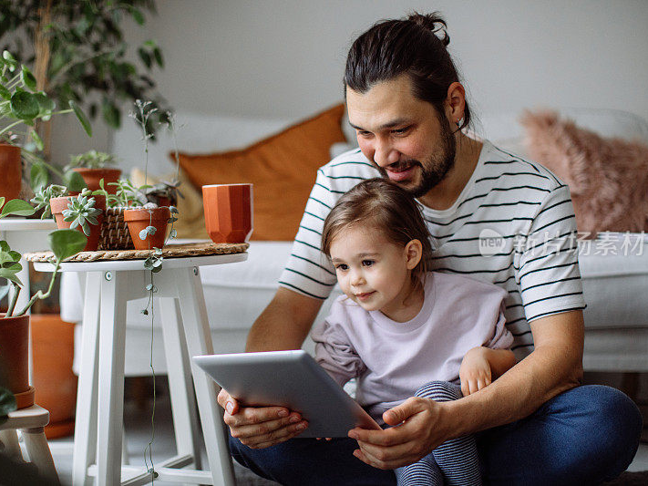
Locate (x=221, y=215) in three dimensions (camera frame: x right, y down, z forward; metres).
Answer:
(-0.18, -0.05, 1.18)

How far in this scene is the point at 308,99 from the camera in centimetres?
278

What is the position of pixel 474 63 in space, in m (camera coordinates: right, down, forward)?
(0.61, -0.72, 2.69)

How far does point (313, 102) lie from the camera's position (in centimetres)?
278

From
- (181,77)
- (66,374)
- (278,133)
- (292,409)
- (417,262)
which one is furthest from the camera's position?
(181,77)

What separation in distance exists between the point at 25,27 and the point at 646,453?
2.37 m

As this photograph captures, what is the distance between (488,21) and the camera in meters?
2.68

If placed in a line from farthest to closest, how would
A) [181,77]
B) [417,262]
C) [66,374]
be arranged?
[181,77]
[66,374]
[417,262]

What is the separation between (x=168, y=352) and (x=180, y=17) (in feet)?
6.03

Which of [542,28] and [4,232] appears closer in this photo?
[4,232]

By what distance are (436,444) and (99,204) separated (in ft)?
2.15

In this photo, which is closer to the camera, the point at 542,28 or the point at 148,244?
the point at 148,244

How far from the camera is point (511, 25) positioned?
8.75 feet

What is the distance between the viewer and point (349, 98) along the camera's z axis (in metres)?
1.17

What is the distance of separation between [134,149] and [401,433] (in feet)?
5.74

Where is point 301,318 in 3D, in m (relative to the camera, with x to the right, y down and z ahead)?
(-0.04, 0.14, 1.24)

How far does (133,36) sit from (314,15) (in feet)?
2.54

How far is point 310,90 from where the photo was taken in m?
2.77

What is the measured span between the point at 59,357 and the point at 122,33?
154cm

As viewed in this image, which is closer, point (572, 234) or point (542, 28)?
point (572, 234)

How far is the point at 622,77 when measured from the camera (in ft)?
8.64

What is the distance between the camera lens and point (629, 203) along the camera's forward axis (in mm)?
2032

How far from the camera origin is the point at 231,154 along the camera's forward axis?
2.32 meters
